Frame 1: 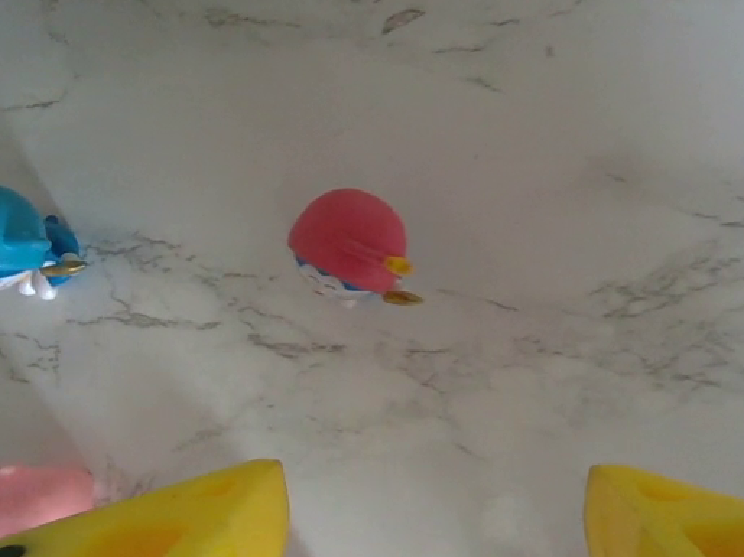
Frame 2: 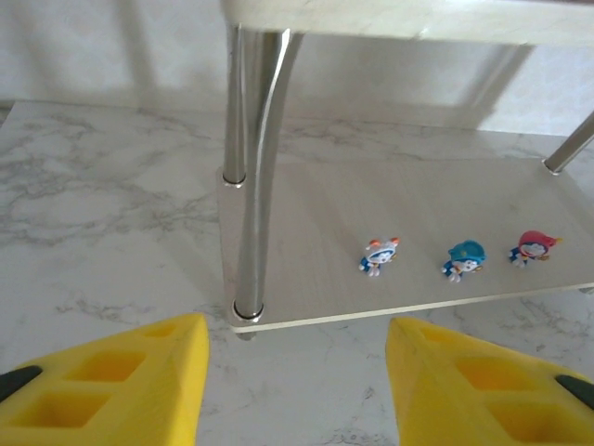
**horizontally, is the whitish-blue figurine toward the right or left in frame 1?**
Left

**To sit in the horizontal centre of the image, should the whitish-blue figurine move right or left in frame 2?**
Left

